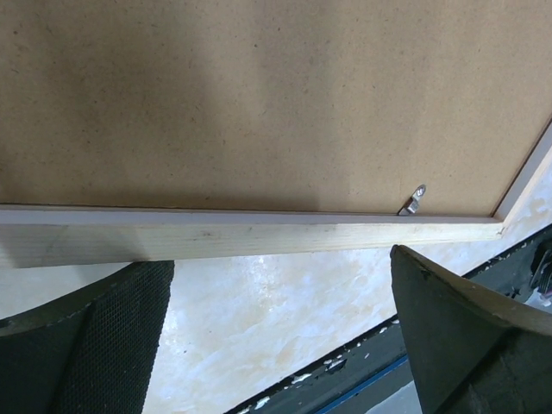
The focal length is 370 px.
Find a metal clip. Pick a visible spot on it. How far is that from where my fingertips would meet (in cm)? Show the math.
Where the fingertips would meet: at (281, 255), depth: about 14.9 cm
Metal clip: at (410, 207), depth: about 20.6 cm
Forward = object depth - fingertip depth = 20.6 - 14.9 = 5.7 cm
Right of the fingertips: about 7.2 cm
Down from the fingertips: about -1.9 cm
Total distance = sqrt(forward^2 + right^2 + down^2) = sqrt(5.7^2 + 7.2^2 + (-1.9)^2) = 9.4 cm
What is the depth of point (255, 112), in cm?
12.9
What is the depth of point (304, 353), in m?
0.25
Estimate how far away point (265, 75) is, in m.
0.12
